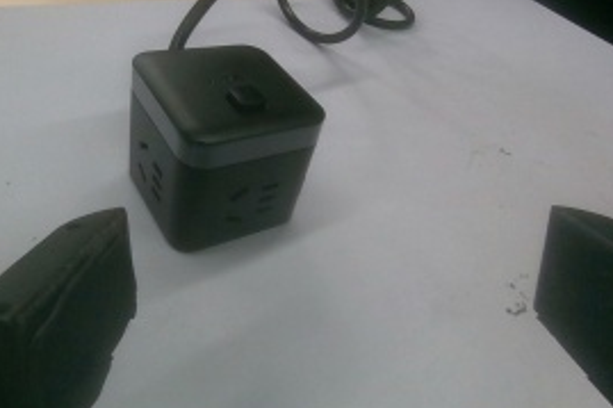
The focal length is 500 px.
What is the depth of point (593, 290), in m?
0.079
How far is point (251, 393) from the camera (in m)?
0.163
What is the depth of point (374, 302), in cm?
20.2
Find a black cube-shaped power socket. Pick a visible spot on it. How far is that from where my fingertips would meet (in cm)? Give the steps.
Where the fingertips would meet: at (329, 233), depth: about 11.4 cm
Black cube-shaped power socket: at (224, 115), depth: about 17.1 cm
Ahead = object depth - fingertip depth = 17.1 - 11.4 = 5.7 cm
Right of the fingertips: about -3.1 cm
Down from the fingertips: about -3.7 cm
Total distance = sqrt(ahead^2 + right^2 + down^2) = sqrt(5.7^2 + (-3.1)^2 + (-3.7)^2) = 7.5 cm
